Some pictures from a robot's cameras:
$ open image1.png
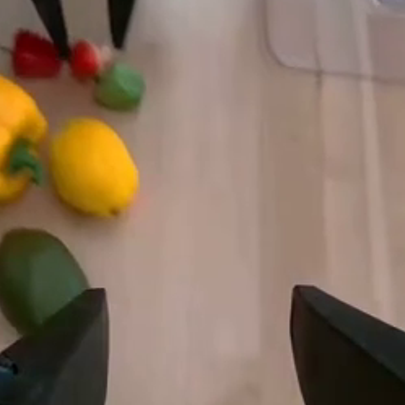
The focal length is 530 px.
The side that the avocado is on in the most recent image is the left.
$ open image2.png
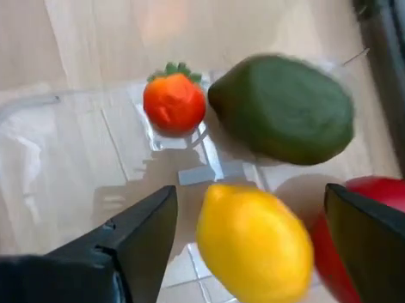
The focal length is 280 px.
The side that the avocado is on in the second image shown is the right.
